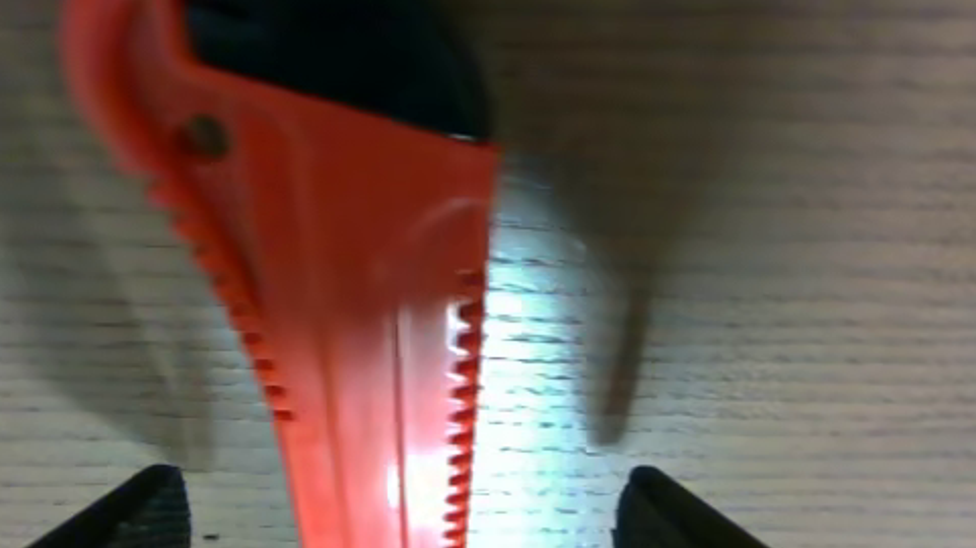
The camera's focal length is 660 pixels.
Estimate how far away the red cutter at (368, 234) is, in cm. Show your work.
Real size ≈ 3.1 cm
Endpoints: (223, 301), (496, 176)
Size in pixels = √((496 − 223)² + (301 − 176)²) = 300 px
Distance = focal length × real size ÷ size in pixels = 660 × 3.1 ÷ 300 = 6.8 cm
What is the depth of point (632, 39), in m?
0.070
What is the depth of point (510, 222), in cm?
8.2
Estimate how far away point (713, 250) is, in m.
0.085
